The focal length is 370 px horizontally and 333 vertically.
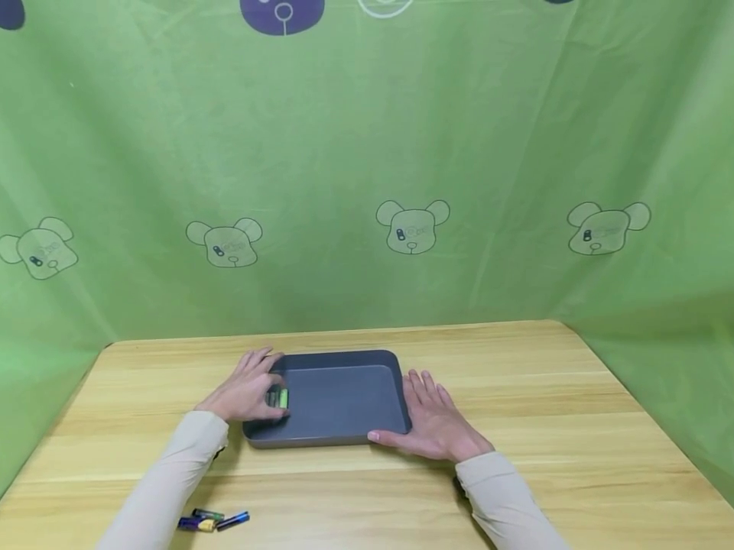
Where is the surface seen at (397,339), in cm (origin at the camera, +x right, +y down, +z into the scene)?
(6.3, 15.0, 79.4)

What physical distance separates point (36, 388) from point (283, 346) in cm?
41.8

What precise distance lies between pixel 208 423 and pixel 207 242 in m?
0.313

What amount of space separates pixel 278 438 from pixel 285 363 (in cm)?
17.7

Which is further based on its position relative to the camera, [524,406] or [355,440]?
[524,406]

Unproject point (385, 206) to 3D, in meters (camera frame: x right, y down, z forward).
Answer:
(0.029, -0.124, 0.613)

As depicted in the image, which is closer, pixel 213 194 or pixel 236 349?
pixel 213 194

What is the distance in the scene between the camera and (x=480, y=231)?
0.674 meters

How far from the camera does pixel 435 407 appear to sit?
581 millimetres

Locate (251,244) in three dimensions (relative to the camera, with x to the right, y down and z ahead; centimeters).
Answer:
(-19.9, -5.8, 61.5)

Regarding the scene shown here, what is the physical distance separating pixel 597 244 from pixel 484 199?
0.773ft

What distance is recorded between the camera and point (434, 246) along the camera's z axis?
683 millimetres

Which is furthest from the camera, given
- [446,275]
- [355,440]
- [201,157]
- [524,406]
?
[446,275]

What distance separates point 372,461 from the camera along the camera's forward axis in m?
0.569

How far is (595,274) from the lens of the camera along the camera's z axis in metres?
0.740

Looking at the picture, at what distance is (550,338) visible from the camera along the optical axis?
2.636 feet

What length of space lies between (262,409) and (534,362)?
1.683ft

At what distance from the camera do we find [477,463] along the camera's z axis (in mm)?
473

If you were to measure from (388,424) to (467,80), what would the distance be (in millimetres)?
574

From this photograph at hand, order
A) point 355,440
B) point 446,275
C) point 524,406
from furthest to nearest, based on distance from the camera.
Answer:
point 446,275
point 524,406
point 355,440

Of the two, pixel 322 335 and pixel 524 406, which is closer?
pixel 524 406

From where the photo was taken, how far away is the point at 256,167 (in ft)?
1.735

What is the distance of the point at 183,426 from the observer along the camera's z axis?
1.537ft
